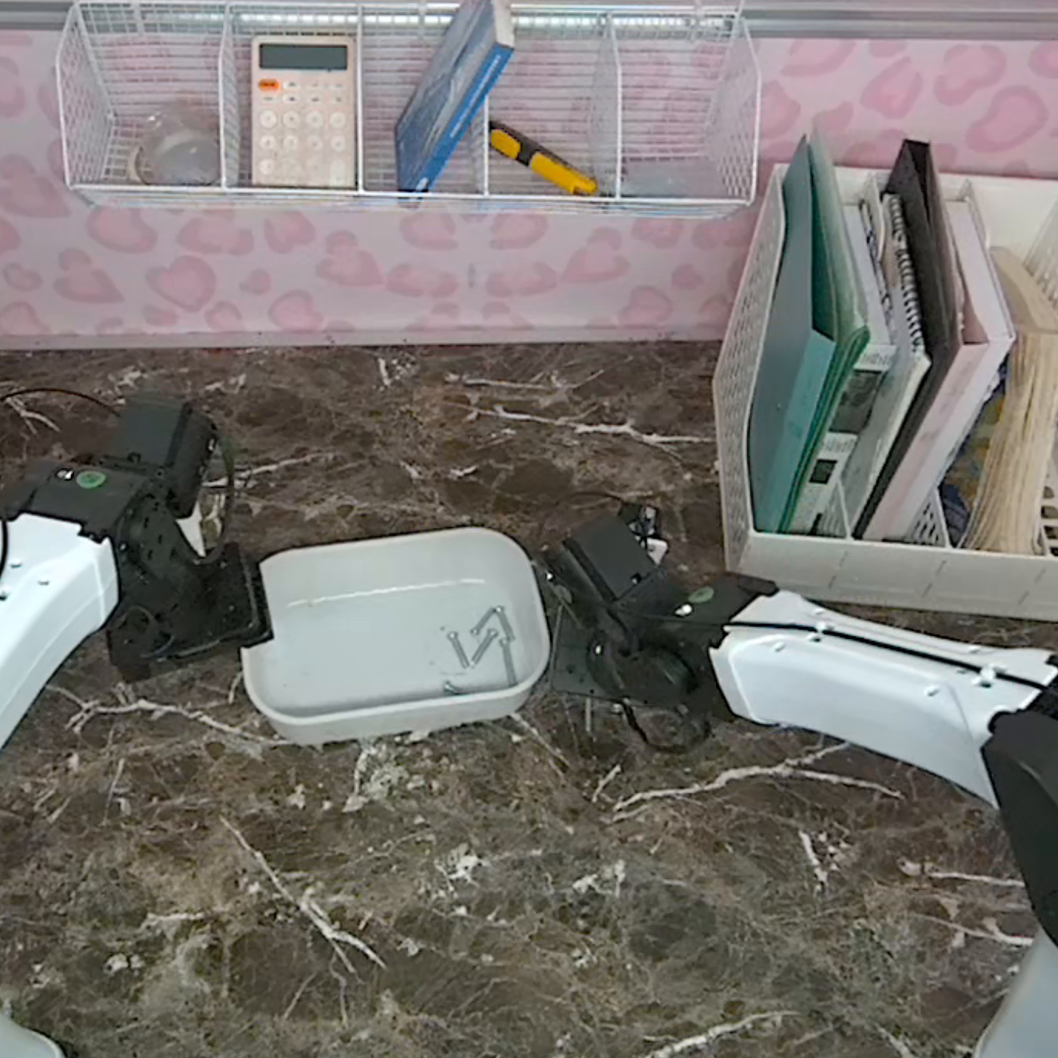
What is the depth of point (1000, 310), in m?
0.881
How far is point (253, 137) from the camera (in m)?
0.975
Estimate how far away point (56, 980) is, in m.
0.830
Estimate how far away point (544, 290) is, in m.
1.235
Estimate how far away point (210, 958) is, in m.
0.836
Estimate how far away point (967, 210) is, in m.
0.964
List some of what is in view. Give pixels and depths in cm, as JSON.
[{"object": "pink white book", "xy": [980, 361], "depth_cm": 81.0}, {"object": "green folder", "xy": [806, 354], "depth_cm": 81.6}, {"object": "blue book", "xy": [450, 113], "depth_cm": 91.1}, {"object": "white orange calculator", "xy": [302, 88], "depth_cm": 96.7}, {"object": "beige woven fan", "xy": [1026, 439], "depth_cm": 92.7}, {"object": "clear round glass dish", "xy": [170, 154], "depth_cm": 95.5}]
